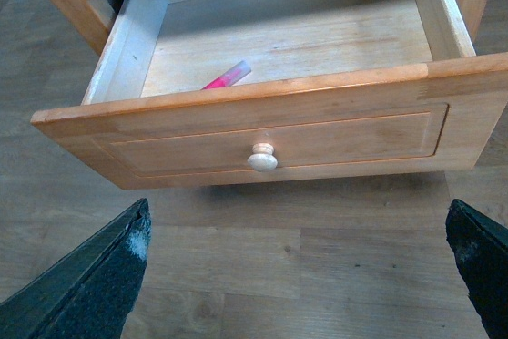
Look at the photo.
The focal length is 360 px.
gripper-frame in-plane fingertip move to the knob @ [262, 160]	0.8 centimetres to the left, then 10.5 centimetres down.
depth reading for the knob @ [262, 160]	30.0 centimetres.
